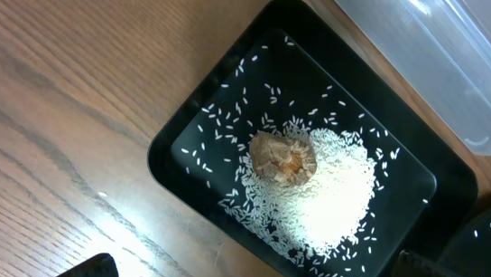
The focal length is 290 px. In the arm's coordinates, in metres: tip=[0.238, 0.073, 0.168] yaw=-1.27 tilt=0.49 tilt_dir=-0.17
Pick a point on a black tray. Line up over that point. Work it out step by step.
Black tray: at (165, 162)
Where the gripper would land: (208, 196)
Error right in the picture ≈ -0.037 m
Error up in the picture ≈ 0.030 m
Picture right, in the arm's axes = (cos(yaw), sin(yaw)) = (cos(-1.27), sin(-1.27)) = (0.296, -0.955)
Picture up, in the arm's axes = (-sin(yaw), cos(yaw)) = (0.955, 0.296)
Move = error right × picture right + error up × picture up = -0.037 × (0.296, -0.955) + 0.030 × (0.955, 0.296) = (0.018, 0.044) m
Goal = tip + move = (0.238, 0.073) + (0.018, 0.044) = (0.256, 0.117) m
Distance to move = √(0.018² + 0.044²) = 0.048 m
Lined up to begin with (within 0.02 m)? 0.048 ≥ 0.02, so no
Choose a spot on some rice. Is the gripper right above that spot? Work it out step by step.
Rice: at (327, 199)
Where the gripper would land: (208, 196)
Error right in the picture ≈ 0.117 m
Error up in the picture ≈ -0.006 m
Picture right, in the arm's axes = (cos(yaw), sin(yaw)) = (cos(-1.27), sin(-1.27)) = (0.296, -0.955)
Picture up, in the arm's axes = (-sin(yaw), cos(yaw)) = (0.955, 0.296)
Move = error right × picture right + error up × picture up = 0.117 × (0.296, -0.955) + (-0.006) × (0.955, 0.296) = (0.029, -0.114) m
Goal = tip + move = (0.238, 0.073) + (0.029, -0.114) = (0.267, -0.041) m
Distance to move = √(0.029² + (-0.114)²) = 0.118 m
Lined up (within 0.02 m)? 0.118 ≥ 0.02, so no
